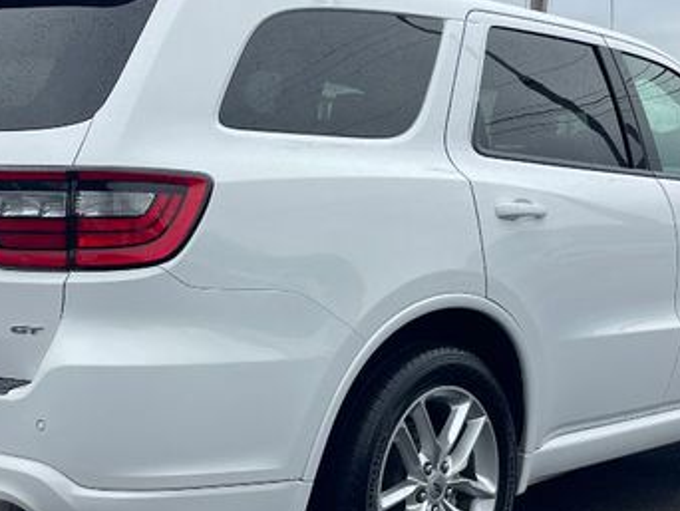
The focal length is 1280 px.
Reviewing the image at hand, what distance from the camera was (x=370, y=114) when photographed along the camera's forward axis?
363cm

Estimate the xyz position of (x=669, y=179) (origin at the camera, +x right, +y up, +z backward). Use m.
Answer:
(1.20, 0.27, -4.74)

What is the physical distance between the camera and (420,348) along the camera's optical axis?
365 centimetres

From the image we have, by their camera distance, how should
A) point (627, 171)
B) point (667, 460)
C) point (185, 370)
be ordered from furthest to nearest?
point (667, 460) → point (627, 171) → point (185, 370)

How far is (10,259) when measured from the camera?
9.94ft

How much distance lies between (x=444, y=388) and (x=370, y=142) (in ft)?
2.43

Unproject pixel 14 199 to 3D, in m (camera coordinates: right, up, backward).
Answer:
(-0.77, 0.13, -3.03)

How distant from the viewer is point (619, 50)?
15.7ft

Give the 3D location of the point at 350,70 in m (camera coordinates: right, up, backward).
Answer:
(0.03, 0.51, -3.62)

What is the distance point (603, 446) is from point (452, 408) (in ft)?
2.88

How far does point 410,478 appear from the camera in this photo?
3646 millimetres

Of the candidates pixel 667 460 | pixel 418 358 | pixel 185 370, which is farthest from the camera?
pixel 667 460

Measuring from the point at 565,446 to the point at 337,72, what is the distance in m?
1.50

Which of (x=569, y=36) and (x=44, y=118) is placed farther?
(x=569, y=36)

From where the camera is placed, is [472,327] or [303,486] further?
[472,327]

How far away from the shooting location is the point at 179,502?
10.0 feet

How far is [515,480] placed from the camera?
4.02 m

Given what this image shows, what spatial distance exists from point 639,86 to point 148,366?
102 inches

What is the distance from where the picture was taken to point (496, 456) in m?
3.90

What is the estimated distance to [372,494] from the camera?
3.44 m

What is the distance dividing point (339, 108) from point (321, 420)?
868 mm

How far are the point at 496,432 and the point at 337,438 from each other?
663 millimetres

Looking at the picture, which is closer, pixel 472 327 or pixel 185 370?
pixel 185 370
